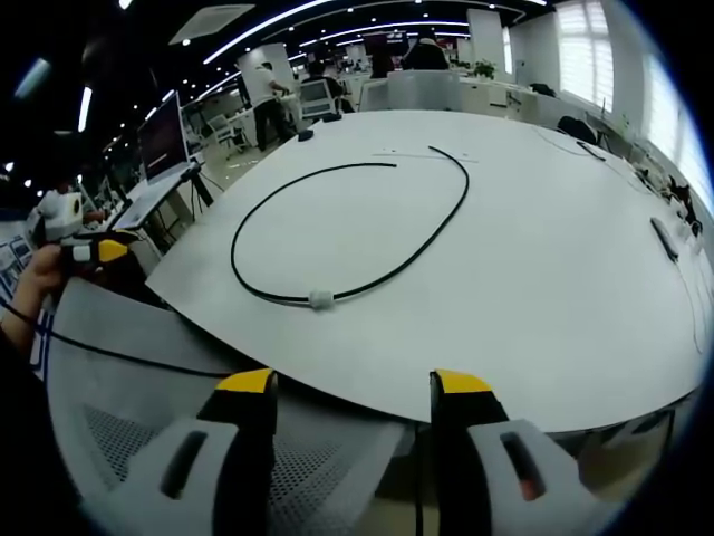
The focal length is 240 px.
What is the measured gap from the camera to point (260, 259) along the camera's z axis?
1.290ft

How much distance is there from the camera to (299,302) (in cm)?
31.8

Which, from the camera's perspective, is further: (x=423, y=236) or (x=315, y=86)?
(x=315, y=86)

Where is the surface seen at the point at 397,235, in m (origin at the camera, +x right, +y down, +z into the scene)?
(0.063, -0.057, 0.367)

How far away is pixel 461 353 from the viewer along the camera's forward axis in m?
0.231

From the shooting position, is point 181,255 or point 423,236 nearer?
point 423,236

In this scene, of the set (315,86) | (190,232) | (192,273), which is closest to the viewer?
(192,273)

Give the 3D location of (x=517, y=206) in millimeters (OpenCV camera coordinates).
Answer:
(306, -125, 366)

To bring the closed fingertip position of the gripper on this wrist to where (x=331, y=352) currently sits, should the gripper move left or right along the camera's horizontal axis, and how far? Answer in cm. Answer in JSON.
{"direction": "left", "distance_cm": 3.4}

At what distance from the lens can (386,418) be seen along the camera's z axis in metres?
0.207

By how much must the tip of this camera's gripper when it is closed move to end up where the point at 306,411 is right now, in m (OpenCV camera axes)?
(-0.059, 0.087, 0.089)

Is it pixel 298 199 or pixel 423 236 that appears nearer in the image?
pixel 423 236

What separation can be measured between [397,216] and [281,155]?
1.930 ft

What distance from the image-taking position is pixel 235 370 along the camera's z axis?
0.271 m

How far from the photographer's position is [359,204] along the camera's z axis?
0.439 metres

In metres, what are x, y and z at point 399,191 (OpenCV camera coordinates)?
(0.084, -0.159, 0.448)

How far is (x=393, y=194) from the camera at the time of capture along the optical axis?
444 mm

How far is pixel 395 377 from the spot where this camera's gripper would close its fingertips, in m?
0.122

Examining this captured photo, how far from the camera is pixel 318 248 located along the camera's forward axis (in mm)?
380

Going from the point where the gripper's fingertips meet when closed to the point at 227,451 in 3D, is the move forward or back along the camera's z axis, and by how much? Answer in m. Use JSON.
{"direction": "back", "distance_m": 0.081}

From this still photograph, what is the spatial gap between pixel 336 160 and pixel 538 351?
2.077 feet

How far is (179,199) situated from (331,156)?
1969 mm

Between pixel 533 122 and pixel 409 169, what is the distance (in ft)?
11.354

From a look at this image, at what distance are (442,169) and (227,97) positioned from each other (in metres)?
6.081

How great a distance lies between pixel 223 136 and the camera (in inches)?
136.50

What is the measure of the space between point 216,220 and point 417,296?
0.538 m

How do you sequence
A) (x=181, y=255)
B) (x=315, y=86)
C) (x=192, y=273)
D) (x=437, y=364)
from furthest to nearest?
1. (x=315, y=86)
2. (x=181, y=255)
3. (x=192, y=273)
4. (x=437, y=364)
